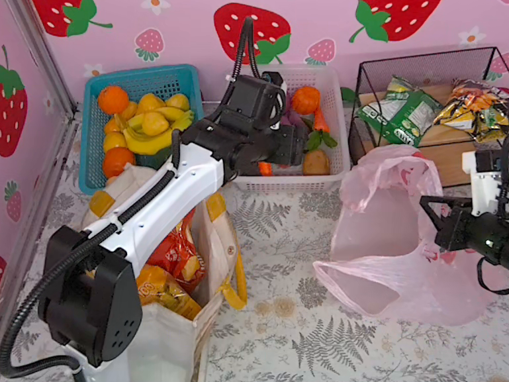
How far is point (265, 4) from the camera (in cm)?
105.9
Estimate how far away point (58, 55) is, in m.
1.156
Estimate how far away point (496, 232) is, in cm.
64.1
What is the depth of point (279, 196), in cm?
106.9
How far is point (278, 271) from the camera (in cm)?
95.7
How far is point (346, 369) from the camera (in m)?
0.837
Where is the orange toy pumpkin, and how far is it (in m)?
(306, 100), 1.170 m
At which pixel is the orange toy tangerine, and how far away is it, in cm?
(114, 100), 114.9 cm
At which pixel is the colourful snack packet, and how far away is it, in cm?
(486, 112), 92.4 cm
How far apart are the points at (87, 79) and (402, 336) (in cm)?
92.5
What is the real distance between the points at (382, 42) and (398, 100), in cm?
23.5
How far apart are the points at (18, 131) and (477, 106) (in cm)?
95.3
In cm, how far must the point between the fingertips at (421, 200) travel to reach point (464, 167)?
10.3
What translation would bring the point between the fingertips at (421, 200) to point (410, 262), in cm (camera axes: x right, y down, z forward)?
-3.2, 8.8, -4.9
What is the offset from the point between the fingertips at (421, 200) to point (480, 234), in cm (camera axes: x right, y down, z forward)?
4.5, 3.5, -11.1
